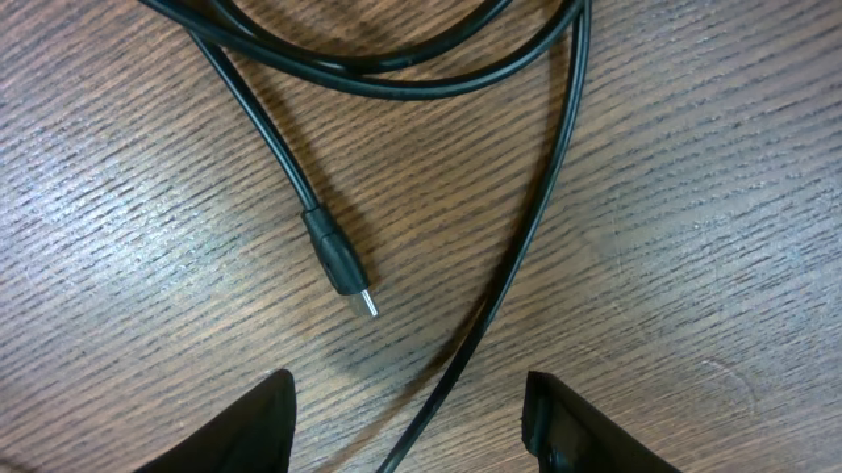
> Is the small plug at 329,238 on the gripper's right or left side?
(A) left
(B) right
(A) left
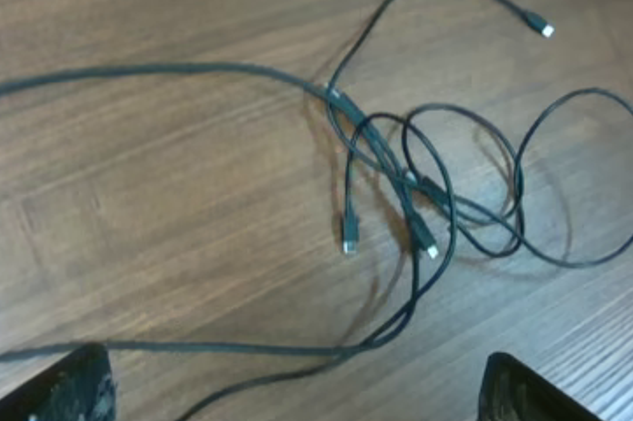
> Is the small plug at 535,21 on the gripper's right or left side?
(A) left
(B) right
(B) right
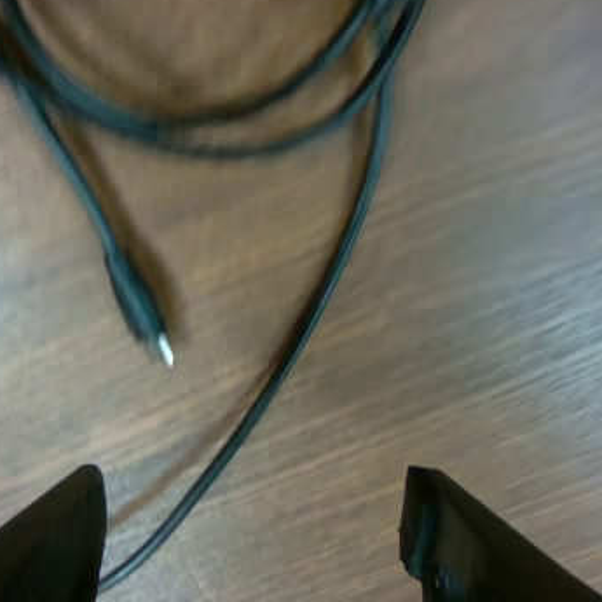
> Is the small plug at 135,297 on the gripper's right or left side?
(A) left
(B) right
(A) left
